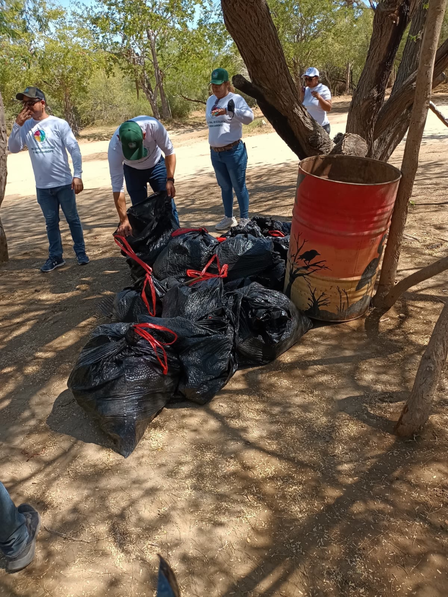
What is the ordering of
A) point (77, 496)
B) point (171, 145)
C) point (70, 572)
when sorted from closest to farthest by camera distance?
point (70, 572), point (77, 496), point (171, 145)

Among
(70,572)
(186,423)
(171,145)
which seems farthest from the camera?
(171,145)

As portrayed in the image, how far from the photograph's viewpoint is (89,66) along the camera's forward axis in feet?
60.6

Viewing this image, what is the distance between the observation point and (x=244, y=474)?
2020 mm

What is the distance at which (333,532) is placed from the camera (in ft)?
5.67

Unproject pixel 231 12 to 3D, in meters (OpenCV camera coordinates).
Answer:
(0.06, -2.12, 3.10)

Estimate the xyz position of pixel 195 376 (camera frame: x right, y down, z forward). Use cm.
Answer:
(-17, 46, 246)

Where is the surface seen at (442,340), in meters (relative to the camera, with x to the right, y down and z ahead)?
(1.07, 0.21, 2.04)

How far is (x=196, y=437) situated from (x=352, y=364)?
1096mm

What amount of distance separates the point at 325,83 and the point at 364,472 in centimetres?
2390

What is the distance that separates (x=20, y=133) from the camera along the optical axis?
13.3ft

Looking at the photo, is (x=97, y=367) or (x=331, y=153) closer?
(x=97, y=367)

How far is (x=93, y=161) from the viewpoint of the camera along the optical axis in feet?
43.2

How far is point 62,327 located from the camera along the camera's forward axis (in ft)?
11.2

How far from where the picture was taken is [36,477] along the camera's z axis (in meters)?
2.13

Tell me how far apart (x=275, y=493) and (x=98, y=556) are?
2.60 ft

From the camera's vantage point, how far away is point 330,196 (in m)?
2.62

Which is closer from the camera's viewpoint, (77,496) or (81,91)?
(77,496)

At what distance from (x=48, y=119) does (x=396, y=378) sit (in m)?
3.84

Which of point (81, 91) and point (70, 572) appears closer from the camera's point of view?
point (70, 572)

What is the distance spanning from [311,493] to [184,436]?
0.73m

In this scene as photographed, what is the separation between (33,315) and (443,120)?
373 centimetres

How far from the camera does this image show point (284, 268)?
3479 millimetres
